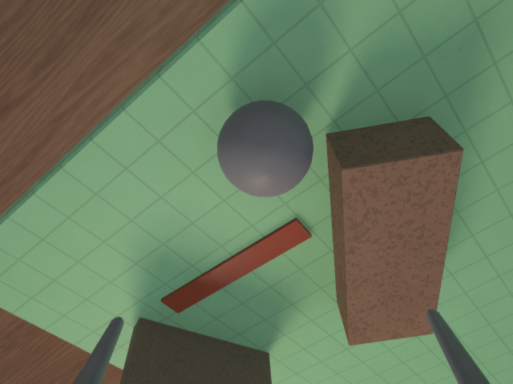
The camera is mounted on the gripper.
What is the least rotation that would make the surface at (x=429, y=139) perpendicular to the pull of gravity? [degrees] 90°.
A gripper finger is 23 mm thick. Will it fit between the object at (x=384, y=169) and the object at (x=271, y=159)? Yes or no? No.
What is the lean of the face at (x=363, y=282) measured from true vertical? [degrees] 90°.
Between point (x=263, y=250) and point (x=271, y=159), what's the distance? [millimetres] 125 mm.
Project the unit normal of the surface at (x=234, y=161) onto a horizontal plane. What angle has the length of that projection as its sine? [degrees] 41°.
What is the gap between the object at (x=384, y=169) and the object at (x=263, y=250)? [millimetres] 16 mm.
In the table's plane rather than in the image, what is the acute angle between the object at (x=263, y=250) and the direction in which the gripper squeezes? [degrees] 34°.
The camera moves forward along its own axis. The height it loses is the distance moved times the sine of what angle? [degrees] 55°.
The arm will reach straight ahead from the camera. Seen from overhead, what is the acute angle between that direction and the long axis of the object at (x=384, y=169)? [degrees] 5°.
